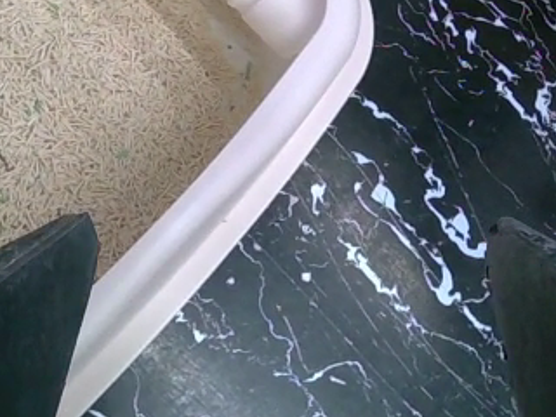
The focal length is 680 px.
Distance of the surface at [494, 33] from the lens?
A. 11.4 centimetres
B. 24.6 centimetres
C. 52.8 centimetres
C
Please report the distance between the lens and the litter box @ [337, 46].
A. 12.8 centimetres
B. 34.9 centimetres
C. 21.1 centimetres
B
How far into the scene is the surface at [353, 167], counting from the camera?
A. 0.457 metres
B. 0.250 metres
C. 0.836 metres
A
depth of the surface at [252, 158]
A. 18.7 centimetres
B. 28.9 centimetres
B
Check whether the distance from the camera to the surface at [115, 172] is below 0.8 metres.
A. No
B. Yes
B
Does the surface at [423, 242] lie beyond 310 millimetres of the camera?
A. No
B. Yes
B
